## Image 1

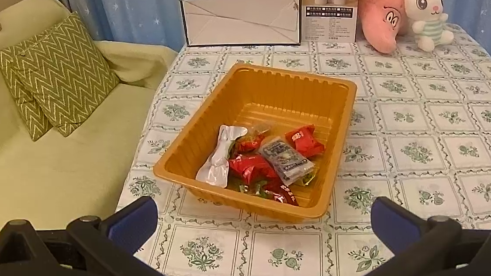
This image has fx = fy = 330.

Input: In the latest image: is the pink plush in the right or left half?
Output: Right.
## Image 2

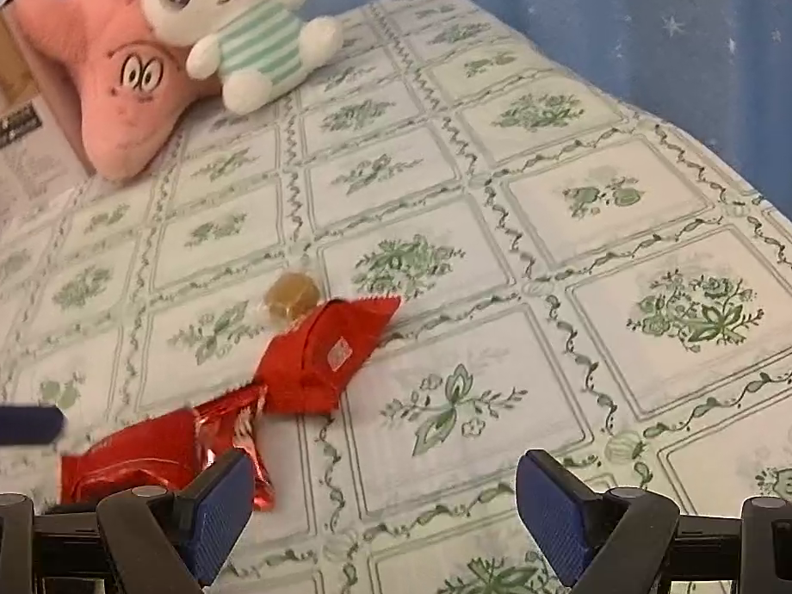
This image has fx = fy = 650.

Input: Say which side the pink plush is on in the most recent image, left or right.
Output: Left.
